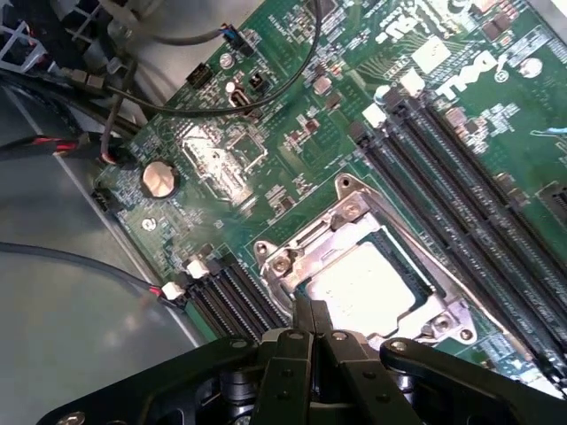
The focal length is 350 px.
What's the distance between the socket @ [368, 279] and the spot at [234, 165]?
91 mm.

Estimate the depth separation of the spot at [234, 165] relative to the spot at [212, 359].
92 mm.

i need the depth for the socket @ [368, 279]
170 mm.

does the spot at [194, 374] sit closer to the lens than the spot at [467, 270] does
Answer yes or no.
Yes.

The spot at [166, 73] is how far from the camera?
206 mm.

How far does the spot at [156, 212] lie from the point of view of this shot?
203 mm.

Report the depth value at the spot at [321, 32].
169 mm.

